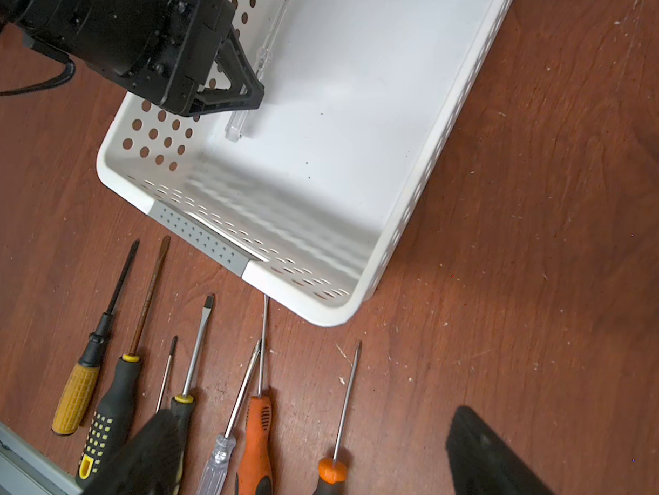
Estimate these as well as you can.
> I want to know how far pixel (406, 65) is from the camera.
Roughly 26.6 cm.
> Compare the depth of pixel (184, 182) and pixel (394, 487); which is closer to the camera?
Pixel (394, 487).
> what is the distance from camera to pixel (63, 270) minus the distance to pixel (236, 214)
Roughly 5.5 cm.
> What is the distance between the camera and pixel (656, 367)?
Roughly 21.2 cm.
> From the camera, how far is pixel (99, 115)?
Roughly 36.1 cm.
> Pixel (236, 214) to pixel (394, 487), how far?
Roughly 21.1 cm.
